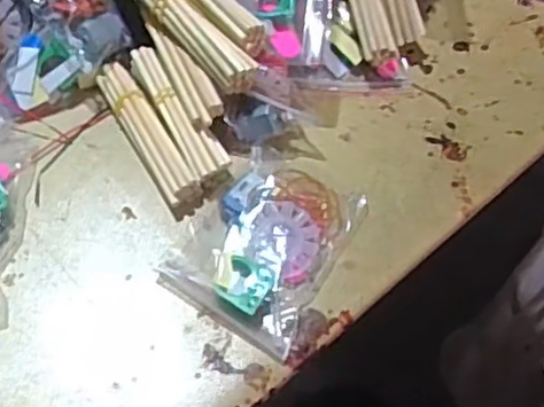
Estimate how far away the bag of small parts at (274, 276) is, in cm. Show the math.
Endpoints: (317, 178), (222, 326)
Actual size: about 9.3 cm
Apparent size = sqrt((317 - 222)^2 + (326 - 178)^2) = 176 px
Focal length: about 720 px
Distance = focal length * actual size / apparent size = 720 * 9.3 / 176 = 38.0 cm
